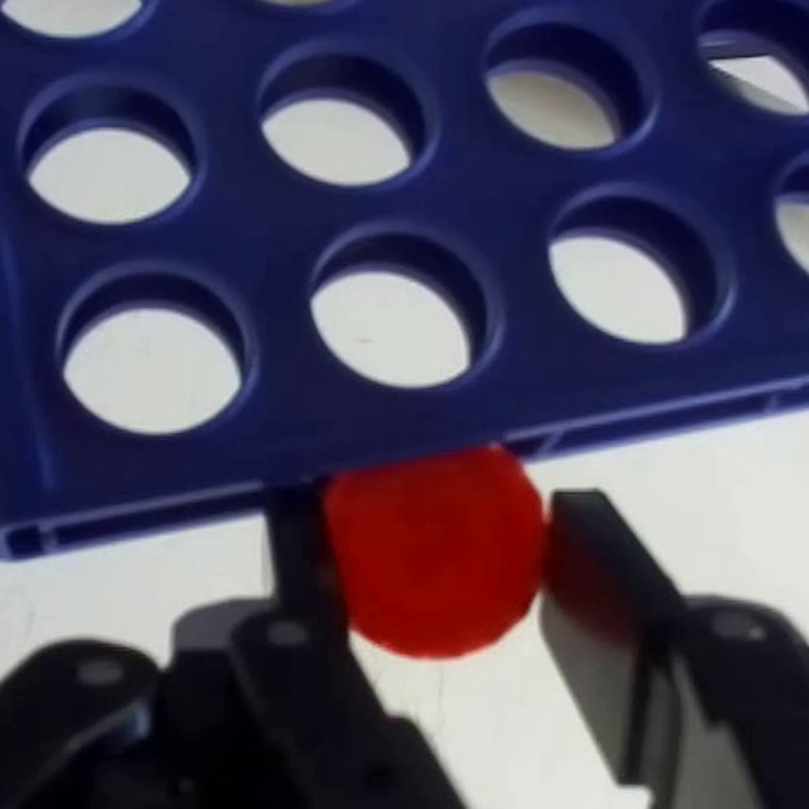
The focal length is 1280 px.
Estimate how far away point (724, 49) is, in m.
0.199
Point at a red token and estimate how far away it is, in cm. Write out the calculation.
Location: (434, 587)
Edges: (423, 459), (463, 657)
Size in the image = sqrt((463 - 423)**2 + (657 - 459)**2) = 202 px
Actual size ~ 2.6 cm
Distance = focal length * actual size / size in the image = 1280 * 2.6 / 202 = 16.5 cm
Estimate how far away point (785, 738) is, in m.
0.101
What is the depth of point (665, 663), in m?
0.127
